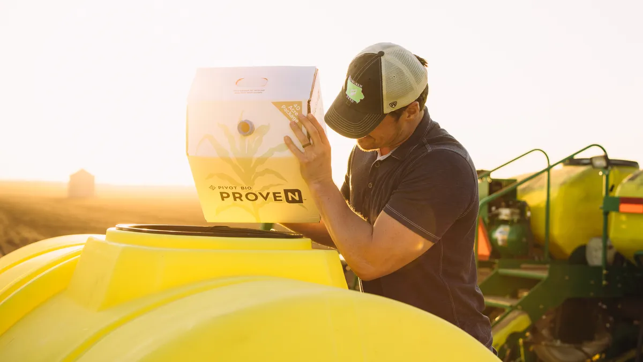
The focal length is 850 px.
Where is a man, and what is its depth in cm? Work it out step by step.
Location: (397, 190)
Edge pixels: (353, 58), (492, 349)
Apparent span = √((492 - 353)² + (349 - 58)²) = 322 px
Physical span ≈ 76.8 cm
Distance = focal length · physical span / apparent span = 850 · 76.8 / 322 = 202.7 cm
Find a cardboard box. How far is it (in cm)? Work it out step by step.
Location: (251, 142)
Edge pixels: (251, 67), (251, 221)
Apparent span = 221 - 67 = 154 px
Physical span ≈ 35.8 cm
Distance = focal length · physical span / apparent span = 850 · 35.8 / 154 = 197.6 cm
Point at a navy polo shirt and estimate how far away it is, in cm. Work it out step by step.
Location: (432, 214)
Edge pixels: (403, 143), (486, 346)
Apparent span = √((486 - 403)² + (346 - 143)²) = 219 px
Physical span ≈ 52.2 cm
Distance = focal length · physical span / apparent span = 850 · 52.2 / 219 = 202.6 cm
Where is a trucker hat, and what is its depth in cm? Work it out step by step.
Location: (375, 89)
Edge pixels: (333, 130), (412, 54)
Apparent span = √((412 - 333)² + (130 - 54)²) = 110 px
Physical span ≈ 26.5 cm
Distance = focal length · physical span / apparent span = 850 · 26.5 / 110 = 204.8 cm
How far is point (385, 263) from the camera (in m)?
1.93
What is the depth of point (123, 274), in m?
1.69
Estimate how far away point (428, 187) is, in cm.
195.9
